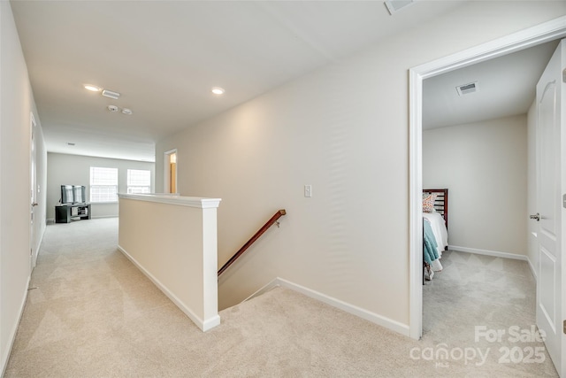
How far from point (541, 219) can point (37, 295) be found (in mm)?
4579

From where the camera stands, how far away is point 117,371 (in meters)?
1.47

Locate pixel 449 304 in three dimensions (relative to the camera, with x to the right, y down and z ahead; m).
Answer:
(1.68, 1.16, 2.41)

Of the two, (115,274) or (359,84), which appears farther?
(115,274)

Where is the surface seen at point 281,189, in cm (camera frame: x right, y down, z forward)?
(-2, 1, 285)

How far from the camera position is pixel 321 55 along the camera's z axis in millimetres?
2236

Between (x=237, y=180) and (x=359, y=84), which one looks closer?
(x=359, y=84)

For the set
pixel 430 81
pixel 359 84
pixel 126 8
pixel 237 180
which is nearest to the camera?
pixel 126 8

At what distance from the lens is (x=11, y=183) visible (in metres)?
1.72

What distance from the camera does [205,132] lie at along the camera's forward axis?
168 inches

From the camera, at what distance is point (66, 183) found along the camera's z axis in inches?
349

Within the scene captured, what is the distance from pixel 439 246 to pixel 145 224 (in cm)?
429

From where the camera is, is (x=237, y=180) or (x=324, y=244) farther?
(x=237, y=180)

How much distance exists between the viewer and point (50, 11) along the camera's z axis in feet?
5.53

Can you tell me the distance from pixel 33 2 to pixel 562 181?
140 inches

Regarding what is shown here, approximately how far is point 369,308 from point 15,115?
131 inches

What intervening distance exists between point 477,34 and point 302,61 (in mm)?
1360

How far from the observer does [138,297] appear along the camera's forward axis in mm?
2463

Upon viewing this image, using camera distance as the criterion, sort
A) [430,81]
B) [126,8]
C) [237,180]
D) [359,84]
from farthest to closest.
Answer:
1. [237,180]
2. [430,81]
3. [359,84]
4. [126,8]

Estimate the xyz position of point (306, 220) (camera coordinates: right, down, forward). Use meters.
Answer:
(0.25, 0.34, 2.58)

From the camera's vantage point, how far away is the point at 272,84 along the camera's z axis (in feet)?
9.35

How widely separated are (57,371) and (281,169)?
2.36 metres

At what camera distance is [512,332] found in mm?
1925
